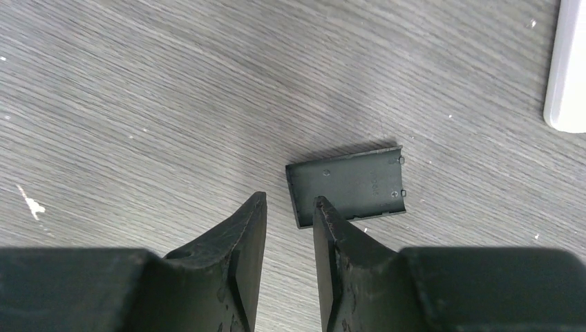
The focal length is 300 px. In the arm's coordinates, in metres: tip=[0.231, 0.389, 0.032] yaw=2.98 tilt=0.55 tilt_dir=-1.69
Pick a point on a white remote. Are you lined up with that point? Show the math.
White remote: pixel (564, 110)
Going straight down, the gripper lands at: (290, 187)
Gap right in the picture ≈ 0.128 m
Gap up in the picture ≈ 0.045 m
Picture right, in the arm's axes = (cos(yaw), sin(yaw)) = (cos(2.98), sin(2.98)) = (-0.987, 0.161)
Picture up, in the arm's axes = (-sin(yaw), cos(yaw)) = (-0.161, -0.987)
Move = gap right · picture right + gap up · picture up = 0.128 · (-0.987, 0.161) + 0.045 · (-0.161, -0.987) = (-0.134, -0.024) m
Target = tip + move = (0.231, 0.389) + (-0.134, -0.024) = (0.097, 0.365) m
Distance to move = √((-0.134)² + (-0.024)²) = 0.136 m
Lined up (within 0.02 m)? 0.136 ≥ 0.02, so no
